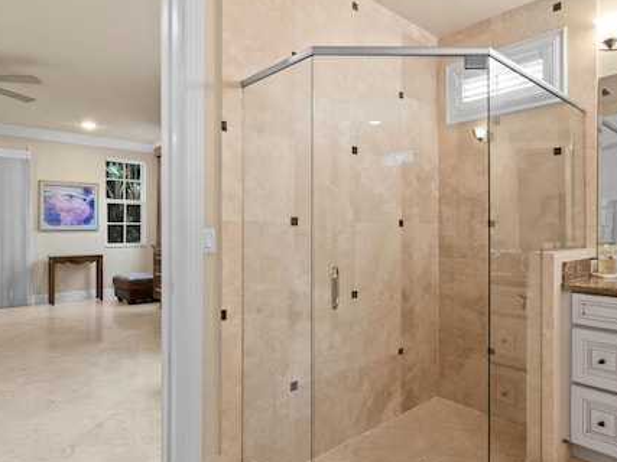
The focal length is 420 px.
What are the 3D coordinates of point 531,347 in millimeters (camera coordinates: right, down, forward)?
(1187, 620, 2088)

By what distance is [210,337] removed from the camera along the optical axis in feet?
6.80

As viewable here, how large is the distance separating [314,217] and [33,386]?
2812 mm

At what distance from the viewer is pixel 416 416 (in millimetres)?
2451

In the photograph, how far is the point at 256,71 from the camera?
2.21m

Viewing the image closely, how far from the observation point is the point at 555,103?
229 cm

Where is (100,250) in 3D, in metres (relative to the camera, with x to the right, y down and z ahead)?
(-3.49, 0.35, 7.72)

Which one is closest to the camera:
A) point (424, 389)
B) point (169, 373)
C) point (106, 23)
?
point (169, 373)

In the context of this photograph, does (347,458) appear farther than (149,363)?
No

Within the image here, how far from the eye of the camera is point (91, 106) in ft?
19.1

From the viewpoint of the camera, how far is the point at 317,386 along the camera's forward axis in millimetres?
2087

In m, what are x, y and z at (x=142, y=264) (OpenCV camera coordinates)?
(-2.97, 0.64, 8.14)

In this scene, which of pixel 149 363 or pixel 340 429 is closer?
pixel 340 429

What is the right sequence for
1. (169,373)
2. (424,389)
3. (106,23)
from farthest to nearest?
(106,23)
(424,389)
(169,373)

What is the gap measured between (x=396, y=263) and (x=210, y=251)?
1005 mm

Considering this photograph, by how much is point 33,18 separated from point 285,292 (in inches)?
119

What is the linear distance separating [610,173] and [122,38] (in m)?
3.84

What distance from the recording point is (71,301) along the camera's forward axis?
7403mm

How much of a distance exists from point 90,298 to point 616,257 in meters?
7.68

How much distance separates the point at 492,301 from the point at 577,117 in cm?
131

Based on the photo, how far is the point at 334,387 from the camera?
2.16 m

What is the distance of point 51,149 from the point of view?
286 inches

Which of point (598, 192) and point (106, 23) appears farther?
point (106, 23)
